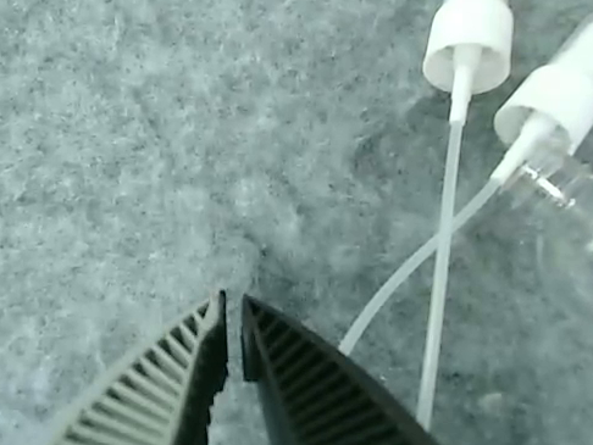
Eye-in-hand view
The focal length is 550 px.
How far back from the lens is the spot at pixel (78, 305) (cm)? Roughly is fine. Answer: 14 cm.
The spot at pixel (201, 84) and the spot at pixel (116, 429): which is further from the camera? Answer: The spot at pixel (201, 84).
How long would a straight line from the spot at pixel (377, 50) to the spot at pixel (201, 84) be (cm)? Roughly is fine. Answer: 5 cm.
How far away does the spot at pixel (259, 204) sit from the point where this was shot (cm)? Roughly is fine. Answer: 15 cm.
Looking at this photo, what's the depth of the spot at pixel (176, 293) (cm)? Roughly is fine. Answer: 14 cm.
